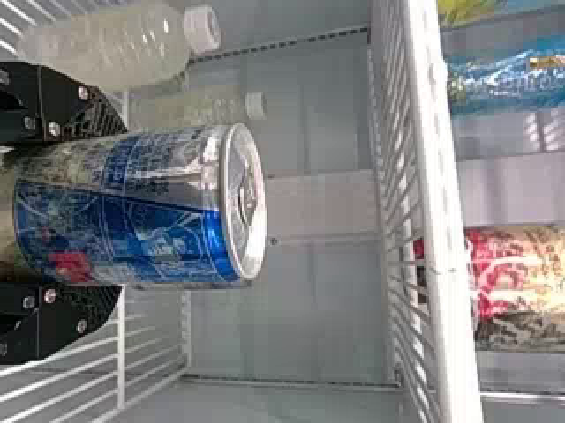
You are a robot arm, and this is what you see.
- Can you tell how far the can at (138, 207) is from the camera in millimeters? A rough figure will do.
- 108mm
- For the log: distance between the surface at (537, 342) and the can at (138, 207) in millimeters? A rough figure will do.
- 195mm
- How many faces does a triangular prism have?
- Five faces
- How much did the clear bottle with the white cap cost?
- Can't tell from the photo
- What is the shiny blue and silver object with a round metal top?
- It is a drink can.
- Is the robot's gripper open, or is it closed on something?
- Closed
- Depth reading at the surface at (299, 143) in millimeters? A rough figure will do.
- 566mm
